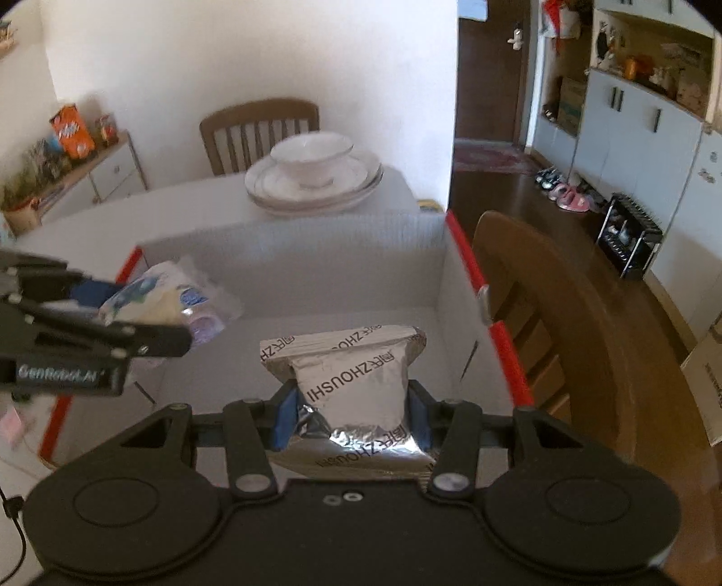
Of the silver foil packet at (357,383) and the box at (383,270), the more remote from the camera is the box.
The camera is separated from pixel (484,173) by 85.4 inches.
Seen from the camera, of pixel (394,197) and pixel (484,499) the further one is pixel (394,197).
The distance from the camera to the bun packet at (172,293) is 6.9 inches.
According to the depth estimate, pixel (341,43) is 34.1 inches from the camera.
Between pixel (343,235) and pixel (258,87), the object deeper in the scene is pixel (258,87).
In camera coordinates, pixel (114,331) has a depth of 4.3 inches.
